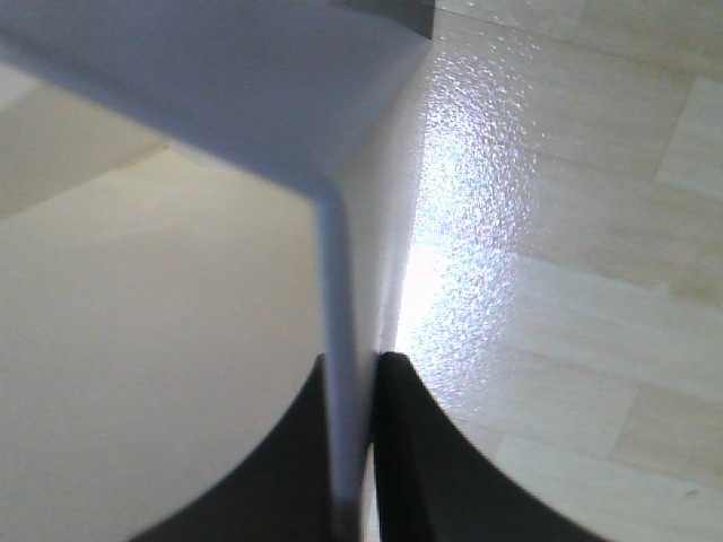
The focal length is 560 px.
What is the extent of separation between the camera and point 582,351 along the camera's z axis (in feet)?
2.339

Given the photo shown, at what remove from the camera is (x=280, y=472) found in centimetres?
7.3

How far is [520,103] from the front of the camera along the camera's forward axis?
0.641m

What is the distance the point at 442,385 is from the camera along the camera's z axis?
2.447 ft

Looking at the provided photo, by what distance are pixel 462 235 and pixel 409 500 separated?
2.087 feet

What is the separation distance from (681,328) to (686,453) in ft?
0.582

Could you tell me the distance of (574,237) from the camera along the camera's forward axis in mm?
677

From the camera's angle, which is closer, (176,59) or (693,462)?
(176,59)

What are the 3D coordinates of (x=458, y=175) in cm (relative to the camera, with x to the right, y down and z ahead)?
(10.9, -9.2, 67.1)

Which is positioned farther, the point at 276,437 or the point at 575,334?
the point at 575,334

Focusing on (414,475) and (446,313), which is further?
(446,313)

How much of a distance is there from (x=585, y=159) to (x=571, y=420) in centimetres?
34.0

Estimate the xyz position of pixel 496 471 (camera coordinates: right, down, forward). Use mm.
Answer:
(17, 29, 75)

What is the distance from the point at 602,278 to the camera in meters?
0.686

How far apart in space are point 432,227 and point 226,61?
2.030ft

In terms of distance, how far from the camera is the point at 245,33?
0.102 meters

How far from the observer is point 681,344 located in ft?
2.291
